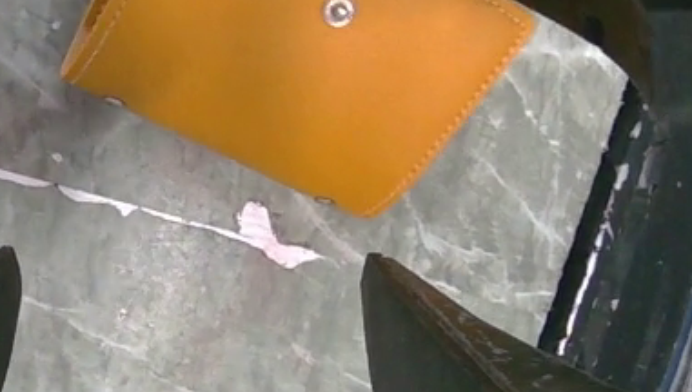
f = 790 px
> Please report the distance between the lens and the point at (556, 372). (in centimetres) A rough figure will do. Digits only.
10
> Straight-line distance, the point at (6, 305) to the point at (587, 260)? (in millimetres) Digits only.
238
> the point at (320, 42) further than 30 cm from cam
No
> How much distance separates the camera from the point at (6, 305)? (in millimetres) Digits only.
133
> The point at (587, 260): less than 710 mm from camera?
Yes
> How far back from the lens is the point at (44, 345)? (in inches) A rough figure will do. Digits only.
9
